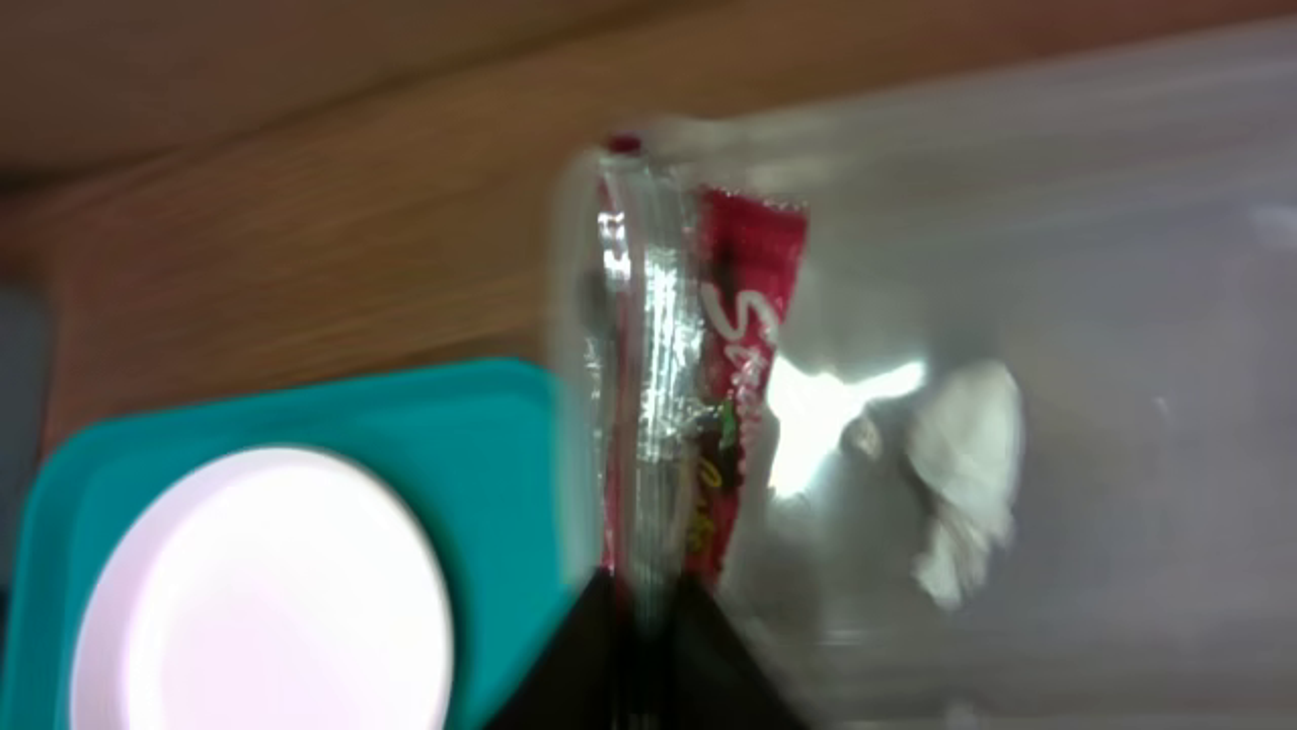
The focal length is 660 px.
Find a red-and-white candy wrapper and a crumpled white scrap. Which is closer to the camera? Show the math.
Red-and-white candy wrapper: at (679, 384), depth ≈ 8.3 cm
Crumpled white scrap: at (969, 479), depth ≈ 23.6 cm
Comparison: 8.3 < 23.6
Answer: red-and-white candy wrapper
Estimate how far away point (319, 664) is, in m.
0.297
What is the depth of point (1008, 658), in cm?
25.2
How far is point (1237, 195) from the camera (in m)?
0.266
